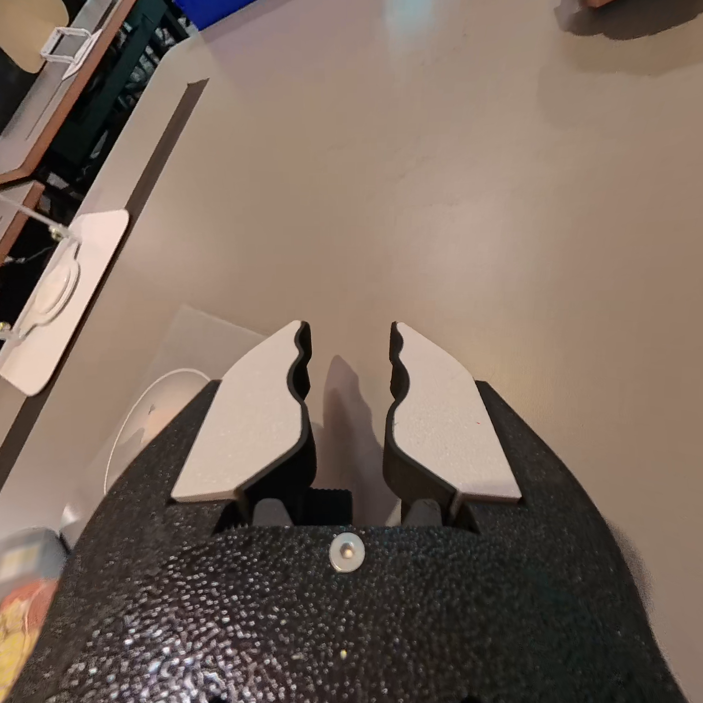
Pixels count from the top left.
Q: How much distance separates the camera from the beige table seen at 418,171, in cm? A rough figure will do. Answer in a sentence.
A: I'd say 18 cm.
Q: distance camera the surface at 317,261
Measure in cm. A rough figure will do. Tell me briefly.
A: 20 cm.
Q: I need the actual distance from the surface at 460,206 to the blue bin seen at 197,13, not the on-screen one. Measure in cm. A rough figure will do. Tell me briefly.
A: Around 55 cm.
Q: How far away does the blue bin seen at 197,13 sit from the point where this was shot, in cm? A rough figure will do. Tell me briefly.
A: Estimated at 42 cm.
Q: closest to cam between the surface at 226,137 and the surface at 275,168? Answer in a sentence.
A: That would be the surface at 275,168.
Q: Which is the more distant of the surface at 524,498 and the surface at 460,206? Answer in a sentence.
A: The surface at 460,206, it's more distant.
